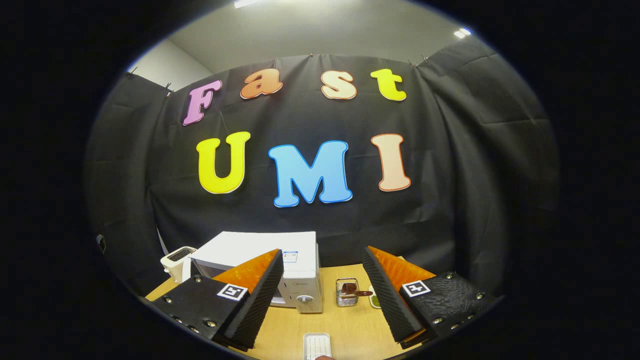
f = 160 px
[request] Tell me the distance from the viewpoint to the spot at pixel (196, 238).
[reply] 24.8in
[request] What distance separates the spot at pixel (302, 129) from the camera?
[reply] 26.9in
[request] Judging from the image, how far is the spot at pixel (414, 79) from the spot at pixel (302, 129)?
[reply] 33.1in
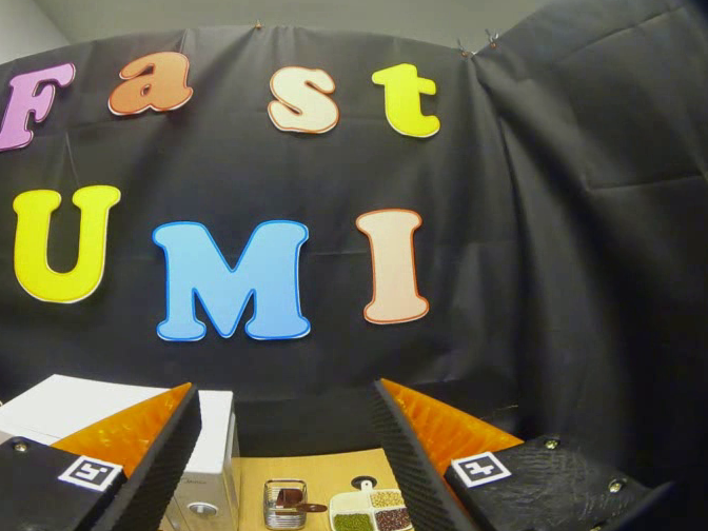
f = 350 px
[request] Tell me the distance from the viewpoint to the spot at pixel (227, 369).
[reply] 27.3in
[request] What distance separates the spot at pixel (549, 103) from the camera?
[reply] 27.6in
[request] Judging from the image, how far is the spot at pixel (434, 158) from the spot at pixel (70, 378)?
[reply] 43.7in
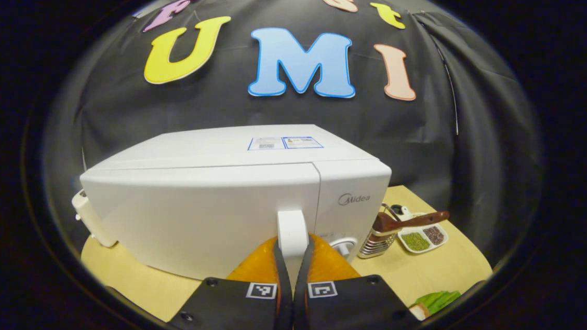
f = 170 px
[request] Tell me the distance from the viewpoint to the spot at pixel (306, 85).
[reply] 19.4in
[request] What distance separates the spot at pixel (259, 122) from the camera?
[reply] 20.1in
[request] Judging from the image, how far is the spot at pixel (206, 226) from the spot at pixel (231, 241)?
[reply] 1.2in
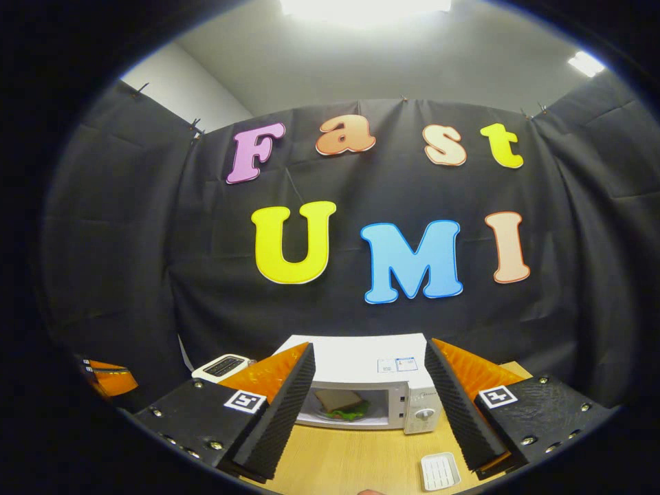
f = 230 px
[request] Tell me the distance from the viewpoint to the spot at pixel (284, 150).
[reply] 32.4in
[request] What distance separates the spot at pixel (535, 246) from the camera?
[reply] 23.1in
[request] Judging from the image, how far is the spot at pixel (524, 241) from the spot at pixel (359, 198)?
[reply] 27.1in
